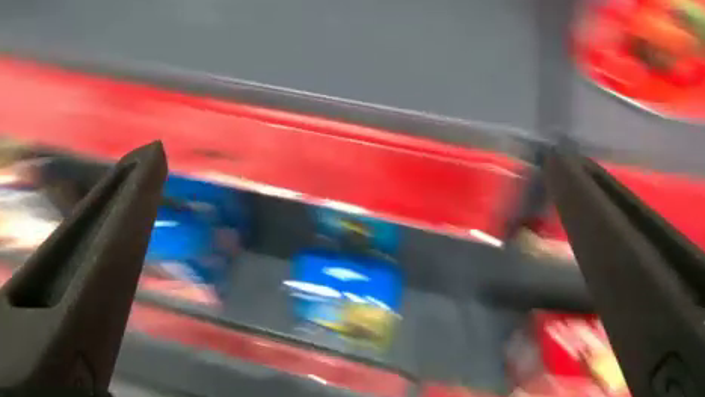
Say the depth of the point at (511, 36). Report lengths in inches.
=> About 8.5 in
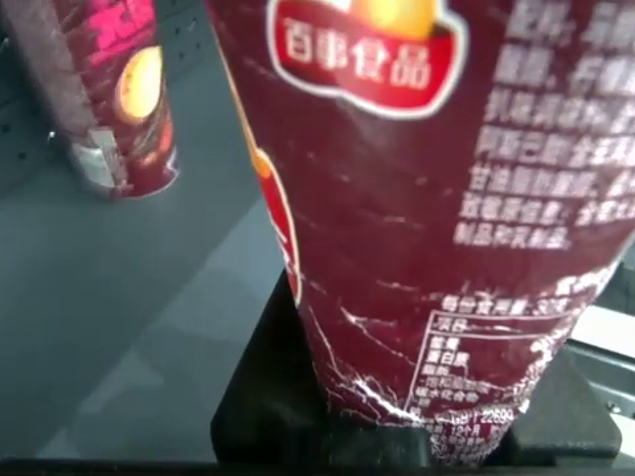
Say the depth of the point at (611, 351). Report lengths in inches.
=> About 15.0 in
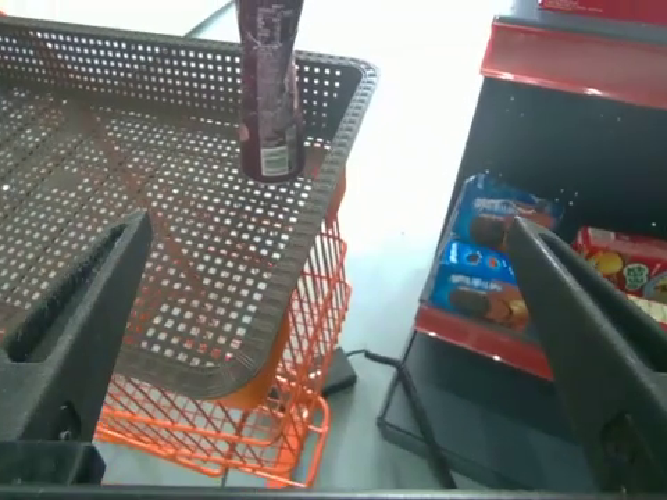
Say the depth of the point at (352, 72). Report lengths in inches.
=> About 17.6 in
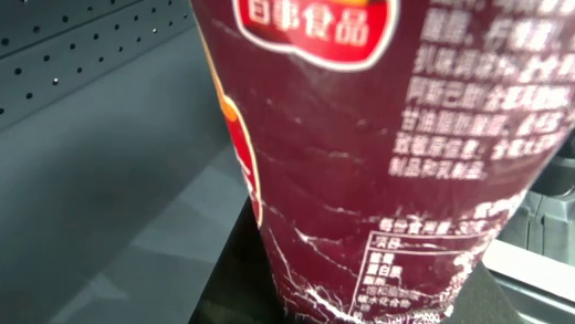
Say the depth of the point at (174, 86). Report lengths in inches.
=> About 14.7 in
